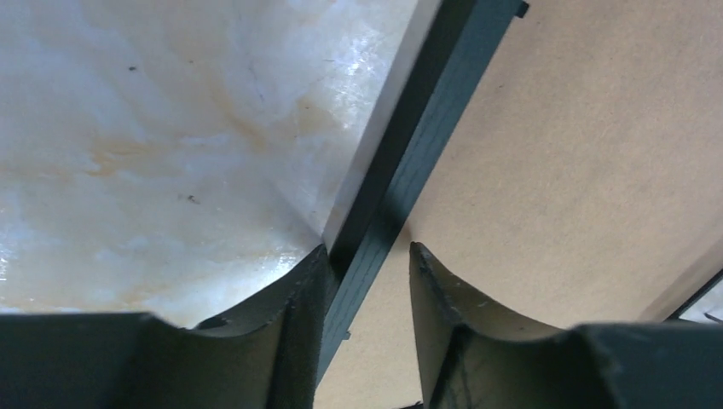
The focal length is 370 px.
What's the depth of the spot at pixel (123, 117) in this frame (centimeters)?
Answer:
9.2 cm
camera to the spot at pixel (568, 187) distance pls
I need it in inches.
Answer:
6.9 in
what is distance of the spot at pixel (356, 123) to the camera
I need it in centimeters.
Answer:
11.8 cm
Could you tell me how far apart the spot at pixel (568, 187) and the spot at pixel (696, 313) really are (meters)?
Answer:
0.380 m
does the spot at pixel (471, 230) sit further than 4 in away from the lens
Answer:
yes
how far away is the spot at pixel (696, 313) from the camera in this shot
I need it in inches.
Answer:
16.0 in
